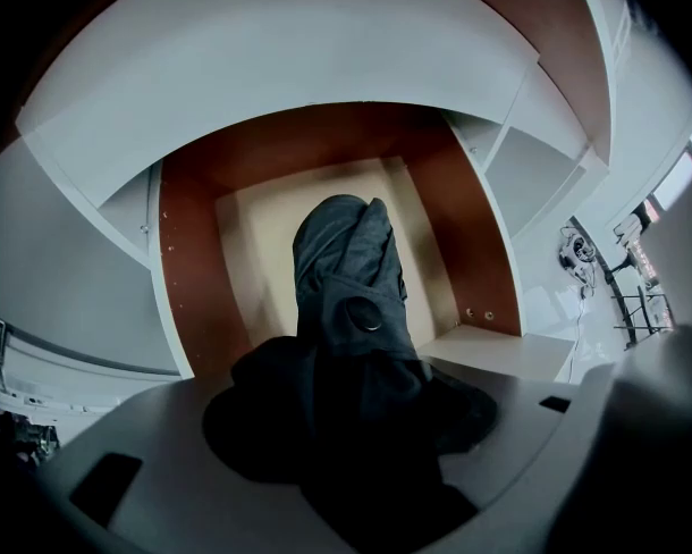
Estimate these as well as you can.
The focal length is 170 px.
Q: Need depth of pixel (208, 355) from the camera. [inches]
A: That's 4.2in.
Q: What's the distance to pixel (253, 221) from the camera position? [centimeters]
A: Roughly 18.9cm from the viewpoint.
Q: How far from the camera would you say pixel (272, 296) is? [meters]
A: Close to 0.188m.
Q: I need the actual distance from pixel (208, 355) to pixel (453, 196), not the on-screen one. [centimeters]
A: roughly 28.3cm
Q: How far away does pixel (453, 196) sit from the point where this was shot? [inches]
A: It's roughly 6.6in from the lens.
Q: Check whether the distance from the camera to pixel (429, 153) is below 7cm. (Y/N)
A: N
